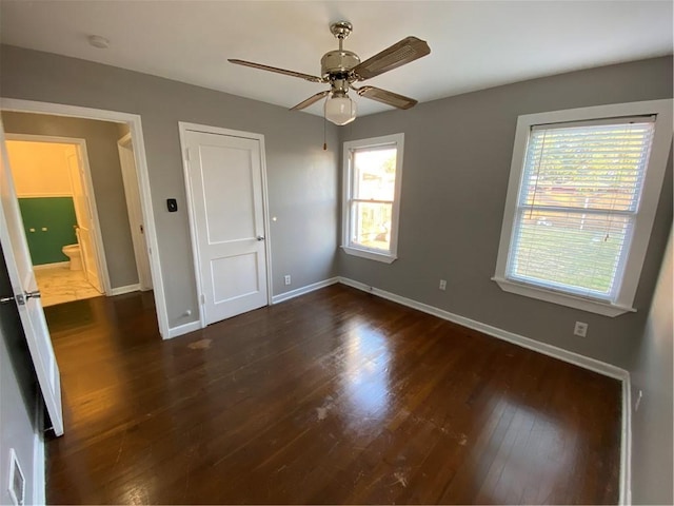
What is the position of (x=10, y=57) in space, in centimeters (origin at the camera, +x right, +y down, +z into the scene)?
(-213, -127, 183)

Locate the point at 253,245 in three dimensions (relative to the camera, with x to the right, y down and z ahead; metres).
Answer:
(-1.00, -0.09, 3.35)

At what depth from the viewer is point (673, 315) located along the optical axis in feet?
4.24

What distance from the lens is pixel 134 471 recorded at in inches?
58.8

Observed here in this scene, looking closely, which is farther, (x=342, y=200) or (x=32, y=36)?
(x=342, y=200)

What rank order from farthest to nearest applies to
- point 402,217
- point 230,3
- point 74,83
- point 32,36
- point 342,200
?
1. point 342,200
2. point 402,217
3. point 74,83
4. point 32,36
5. point 230,3

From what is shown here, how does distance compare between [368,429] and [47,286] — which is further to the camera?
[47,286]

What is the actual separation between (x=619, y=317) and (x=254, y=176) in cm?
360

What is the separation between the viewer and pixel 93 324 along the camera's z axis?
3045 millimetres

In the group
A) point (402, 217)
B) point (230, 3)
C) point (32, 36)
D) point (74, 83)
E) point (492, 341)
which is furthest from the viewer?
point (402, 217)

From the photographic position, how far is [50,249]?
500cm

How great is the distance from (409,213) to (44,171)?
20.3ft

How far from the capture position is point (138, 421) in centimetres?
181

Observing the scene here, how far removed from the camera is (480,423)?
1828 millimetres

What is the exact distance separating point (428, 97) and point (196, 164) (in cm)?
244

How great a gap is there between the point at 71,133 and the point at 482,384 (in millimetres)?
5059

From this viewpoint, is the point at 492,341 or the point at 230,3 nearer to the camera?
the point at 230,3

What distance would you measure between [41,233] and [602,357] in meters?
7.93

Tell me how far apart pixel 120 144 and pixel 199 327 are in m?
2.63

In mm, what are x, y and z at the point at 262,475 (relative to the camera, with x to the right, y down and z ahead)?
(-394, 1182, 1484)

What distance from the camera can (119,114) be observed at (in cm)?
226

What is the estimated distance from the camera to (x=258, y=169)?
321 cm

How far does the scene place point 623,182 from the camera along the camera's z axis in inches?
81.6
